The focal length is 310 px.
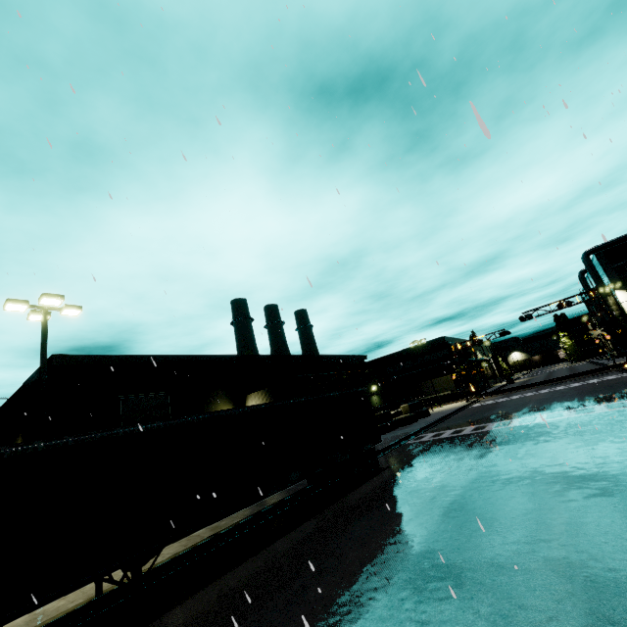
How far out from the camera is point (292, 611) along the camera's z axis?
5715 millimetres

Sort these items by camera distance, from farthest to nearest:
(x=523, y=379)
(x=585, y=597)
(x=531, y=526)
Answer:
1. (x=523, y=379)
2. (x=531, y=526)
3. (x=585, y=597)

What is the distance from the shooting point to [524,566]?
17.5ft

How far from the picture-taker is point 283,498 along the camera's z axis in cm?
1341

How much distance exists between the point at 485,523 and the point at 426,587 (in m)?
2.67

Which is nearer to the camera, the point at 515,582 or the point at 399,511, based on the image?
the point at 515,582

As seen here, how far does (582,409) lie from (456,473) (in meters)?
12.1

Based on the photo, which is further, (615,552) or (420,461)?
(420,461)

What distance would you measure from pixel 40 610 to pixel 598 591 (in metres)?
12.1

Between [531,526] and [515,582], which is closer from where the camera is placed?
[515,582]

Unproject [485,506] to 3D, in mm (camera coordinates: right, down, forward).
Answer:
(4482, 5018, 8172)

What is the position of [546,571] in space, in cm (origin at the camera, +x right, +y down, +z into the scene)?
(376, 417, 507)

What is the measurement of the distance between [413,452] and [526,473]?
28.6 ft

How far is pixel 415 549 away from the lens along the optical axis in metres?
6.85

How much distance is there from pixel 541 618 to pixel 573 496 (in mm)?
4580

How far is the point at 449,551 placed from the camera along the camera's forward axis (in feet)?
21.1

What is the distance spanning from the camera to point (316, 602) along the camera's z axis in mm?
5824

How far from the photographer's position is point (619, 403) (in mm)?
17078

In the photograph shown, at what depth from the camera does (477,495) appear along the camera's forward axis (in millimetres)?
9047

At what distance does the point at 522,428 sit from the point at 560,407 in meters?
6.36

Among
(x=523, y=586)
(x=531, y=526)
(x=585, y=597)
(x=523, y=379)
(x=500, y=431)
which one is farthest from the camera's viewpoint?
(x=523, y=379)

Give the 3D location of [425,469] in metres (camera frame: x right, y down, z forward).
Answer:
(4.79, 6.67, 13.38)

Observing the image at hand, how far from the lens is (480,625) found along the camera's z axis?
4.31 metres
